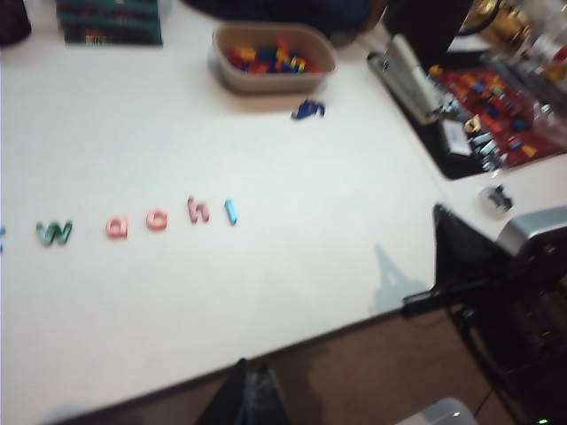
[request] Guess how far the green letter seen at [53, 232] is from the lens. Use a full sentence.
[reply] The camera sees the green letter seen at [53, 232] at a depth of 40.7 cm.
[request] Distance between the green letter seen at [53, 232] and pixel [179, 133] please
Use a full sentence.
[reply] The green letter seen at [53, 232] and pixel [179, 133] sit about 19.4 cm from each other.
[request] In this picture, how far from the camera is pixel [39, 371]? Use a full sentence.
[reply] In camera coordinates, pixel [39, 371] has a depth of 35.0 cm.
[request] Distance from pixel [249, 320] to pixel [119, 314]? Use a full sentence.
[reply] Pixel [119, 314] and pixel [249, 320] sit about 12.9 cm from each other.
